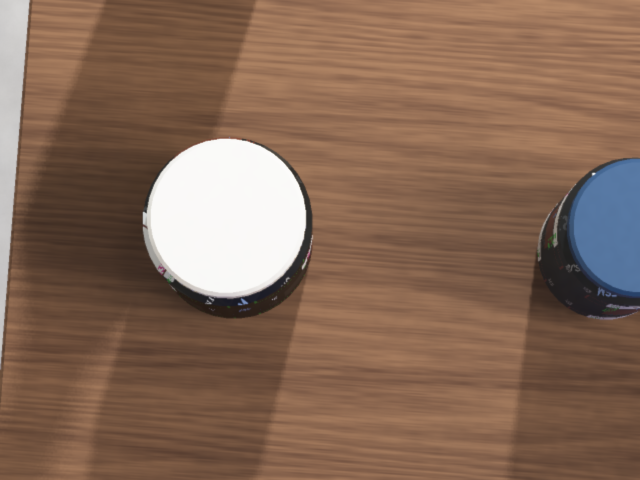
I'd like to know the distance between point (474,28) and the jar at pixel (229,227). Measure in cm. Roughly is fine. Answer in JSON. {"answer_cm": 22}
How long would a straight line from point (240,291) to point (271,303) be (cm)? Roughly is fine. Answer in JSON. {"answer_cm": 8}
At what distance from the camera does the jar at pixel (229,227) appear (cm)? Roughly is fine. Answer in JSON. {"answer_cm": 119}
